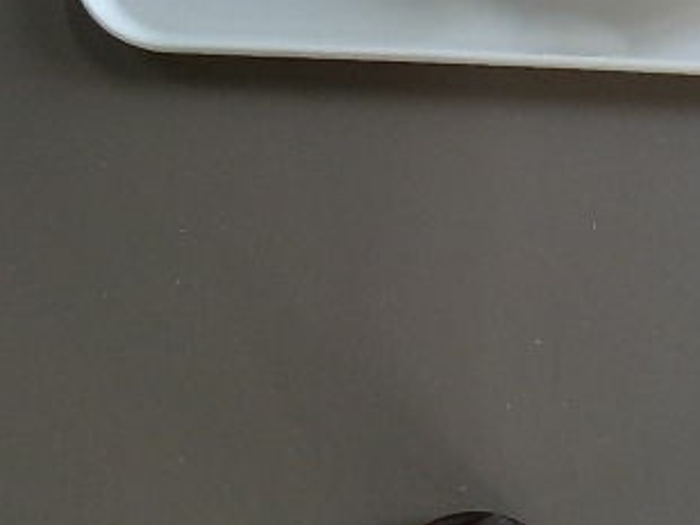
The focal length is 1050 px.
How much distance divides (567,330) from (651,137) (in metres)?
0.072

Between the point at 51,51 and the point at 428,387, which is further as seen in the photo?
the point at 51,51

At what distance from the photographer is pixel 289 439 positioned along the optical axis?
35.8 centimetres

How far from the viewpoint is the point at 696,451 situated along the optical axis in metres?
0.343

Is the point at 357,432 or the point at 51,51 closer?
the point at 357,432

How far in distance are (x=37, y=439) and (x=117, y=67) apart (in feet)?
0.437

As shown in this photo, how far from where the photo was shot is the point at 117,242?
0.371m

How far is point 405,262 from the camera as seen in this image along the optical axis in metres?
0.360

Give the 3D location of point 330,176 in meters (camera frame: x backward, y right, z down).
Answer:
(-0.366, -0.007, -0.030)

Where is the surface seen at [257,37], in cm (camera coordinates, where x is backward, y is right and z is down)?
(-37.3, -3.2, -7.9)

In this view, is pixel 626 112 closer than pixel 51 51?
Yes

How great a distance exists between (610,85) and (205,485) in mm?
195

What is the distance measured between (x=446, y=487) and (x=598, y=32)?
0.164 metres

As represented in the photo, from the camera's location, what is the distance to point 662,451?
1.130 feet

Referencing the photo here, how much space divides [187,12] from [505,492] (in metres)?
0.200

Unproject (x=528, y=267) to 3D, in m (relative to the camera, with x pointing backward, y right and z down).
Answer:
(-0.356, 0.061, 0.002)

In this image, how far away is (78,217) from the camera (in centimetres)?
37.4

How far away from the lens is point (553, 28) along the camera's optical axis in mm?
362

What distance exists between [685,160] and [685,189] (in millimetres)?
10

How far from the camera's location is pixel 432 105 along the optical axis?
365 millimetres

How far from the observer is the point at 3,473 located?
36.6cm
